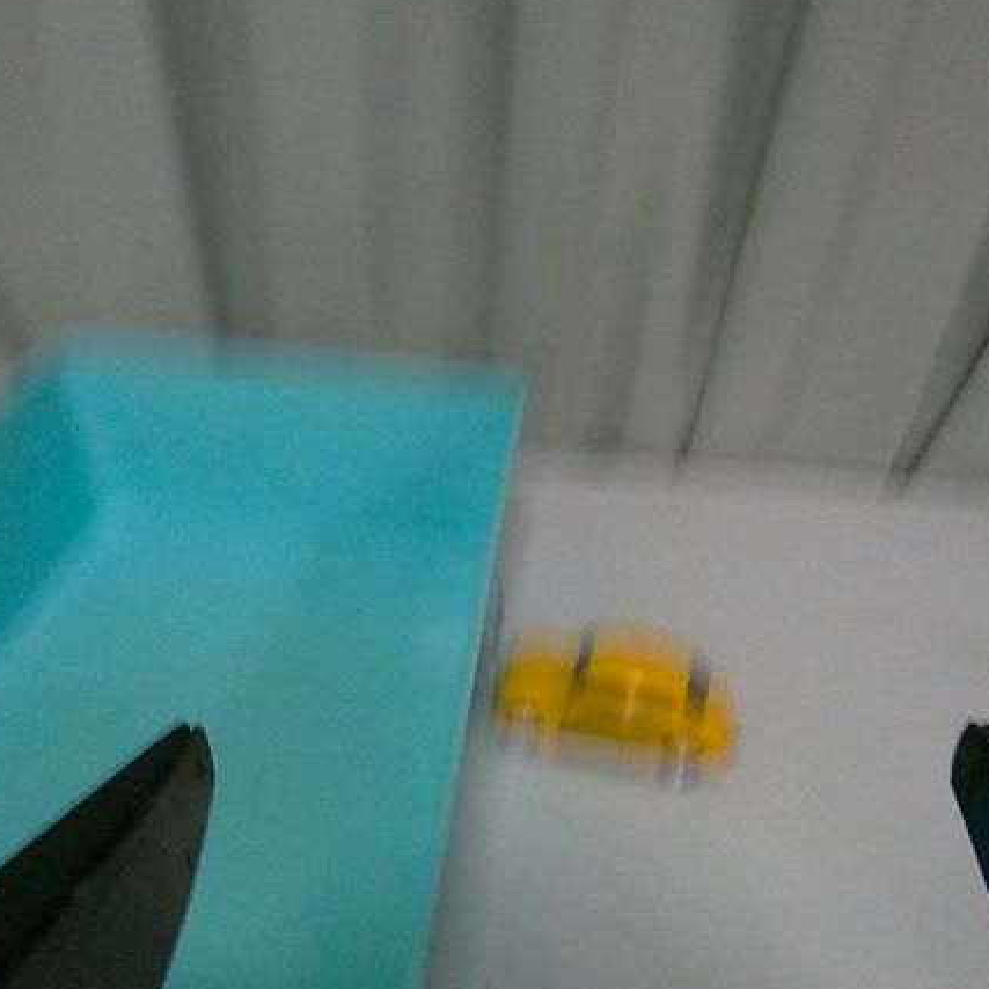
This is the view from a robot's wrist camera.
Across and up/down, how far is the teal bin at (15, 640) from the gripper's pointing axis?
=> left by 23.3 centimeters / down by 19.3 centimeters
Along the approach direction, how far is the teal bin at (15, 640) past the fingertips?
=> 27.8 centimeters
